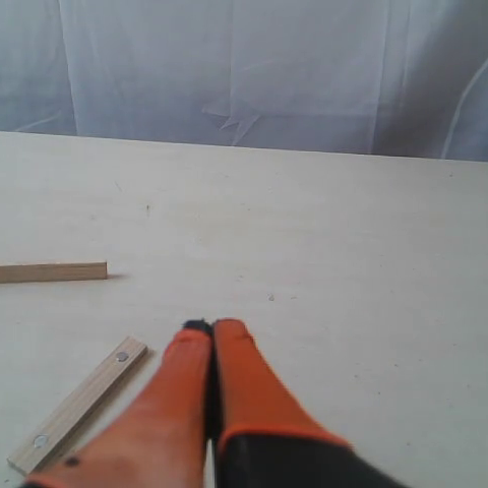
Give an estimate of the overall length of the dotted stick at (77, 406). [m] Round it. Reply in plain English.
Answer:
close to 0.11 m
From this vantage point, how far off is the dotted stick at (77, 406)? [m] Round it. Reply in plain English.
Answer:
Estimated at 0.32 m.
how far the dotted stick at (77, 406) from the level stick at (38, 270)
[m] Round it. Reply in plain English.
Answer:
It's about 0.14 m.
